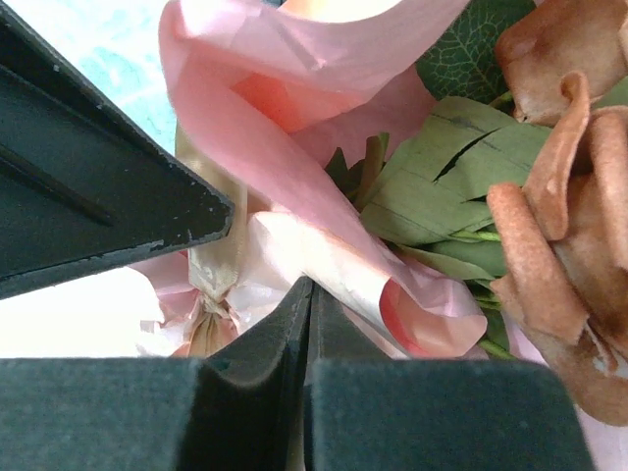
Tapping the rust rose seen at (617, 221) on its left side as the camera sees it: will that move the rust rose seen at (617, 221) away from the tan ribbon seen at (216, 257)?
yes

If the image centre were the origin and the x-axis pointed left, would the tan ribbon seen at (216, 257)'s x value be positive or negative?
positive

